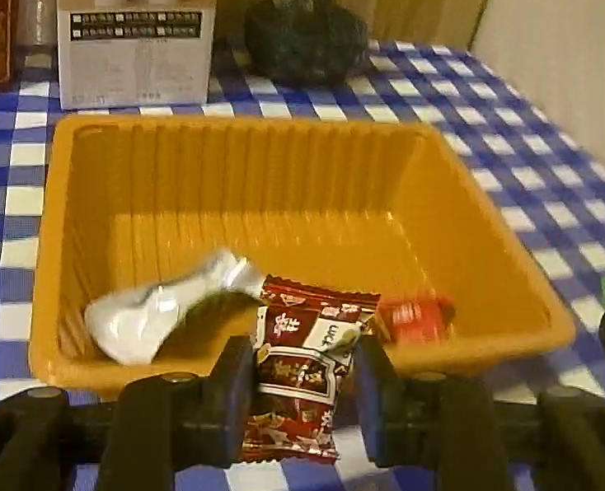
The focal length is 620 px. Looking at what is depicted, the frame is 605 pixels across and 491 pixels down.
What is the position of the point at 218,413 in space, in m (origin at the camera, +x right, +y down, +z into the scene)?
(-0.014, 0.028, 0.099)

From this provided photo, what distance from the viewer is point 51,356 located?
0.789 ft

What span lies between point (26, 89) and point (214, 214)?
24.0 centimetres

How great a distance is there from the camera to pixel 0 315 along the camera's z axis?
0.326 m

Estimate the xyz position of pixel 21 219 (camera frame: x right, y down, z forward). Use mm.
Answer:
(-191, -15, 388)

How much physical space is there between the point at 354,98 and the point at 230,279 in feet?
1.050

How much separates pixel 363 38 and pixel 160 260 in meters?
0.330

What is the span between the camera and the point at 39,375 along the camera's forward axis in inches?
9.15

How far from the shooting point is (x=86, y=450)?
91 millimetres

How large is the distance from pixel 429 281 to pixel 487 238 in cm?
6.0

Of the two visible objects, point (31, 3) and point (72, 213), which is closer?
point (72, 213)

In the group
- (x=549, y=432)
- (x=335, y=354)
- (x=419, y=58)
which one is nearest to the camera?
(x=549, y=432)

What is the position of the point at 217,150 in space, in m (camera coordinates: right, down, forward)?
(-0.058, -0.064, 0.412)

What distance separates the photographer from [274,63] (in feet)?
1.916

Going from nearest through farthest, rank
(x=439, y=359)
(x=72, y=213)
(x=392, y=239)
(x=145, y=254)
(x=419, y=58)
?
(x=439, y=359) < (x=72, y=213) < (x=145, y=254) < (x=392, y=239) < (x=419, y=58)

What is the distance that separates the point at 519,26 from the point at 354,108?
0.938ft

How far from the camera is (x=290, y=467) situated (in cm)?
29.5

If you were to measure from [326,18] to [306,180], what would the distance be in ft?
0.668

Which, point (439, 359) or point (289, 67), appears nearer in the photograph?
point (439, 359)

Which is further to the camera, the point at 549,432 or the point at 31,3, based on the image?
the point at 31,3

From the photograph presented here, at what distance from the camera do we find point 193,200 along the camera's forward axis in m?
0.424

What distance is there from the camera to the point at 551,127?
657 millimetres

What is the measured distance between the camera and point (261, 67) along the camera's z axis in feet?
1.958
